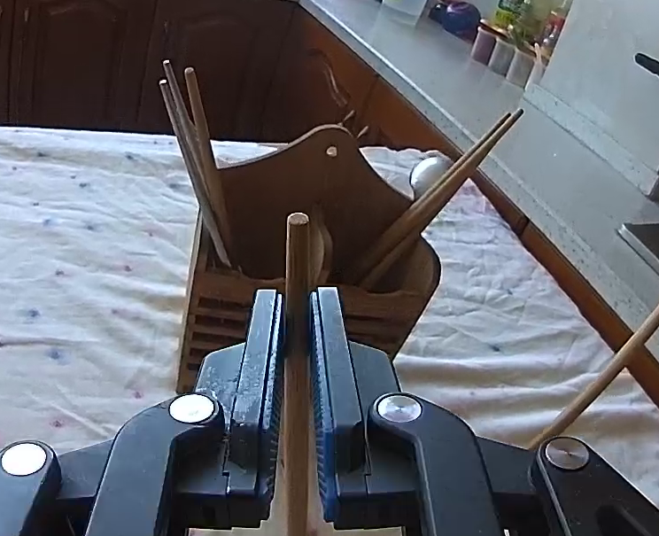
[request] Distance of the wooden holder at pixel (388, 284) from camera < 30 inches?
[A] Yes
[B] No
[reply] A
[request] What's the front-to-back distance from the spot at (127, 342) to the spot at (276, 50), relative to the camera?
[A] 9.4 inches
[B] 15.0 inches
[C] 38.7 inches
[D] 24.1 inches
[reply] C
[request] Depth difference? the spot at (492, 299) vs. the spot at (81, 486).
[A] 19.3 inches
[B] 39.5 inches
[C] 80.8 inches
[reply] A
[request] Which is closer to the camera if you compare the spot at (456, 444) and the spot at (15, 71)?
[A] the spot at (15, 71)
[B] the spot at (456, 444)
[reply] B
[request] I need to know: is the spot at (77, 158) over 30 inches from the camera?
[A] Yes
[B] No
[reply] B
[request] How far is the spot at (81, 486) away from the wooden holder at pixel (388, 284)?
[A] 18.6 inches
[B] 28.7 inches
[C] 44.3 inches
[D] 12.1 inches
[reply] D
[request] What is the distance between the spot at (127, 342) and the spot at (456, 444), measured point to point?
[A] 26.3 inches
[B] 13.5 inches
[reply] B
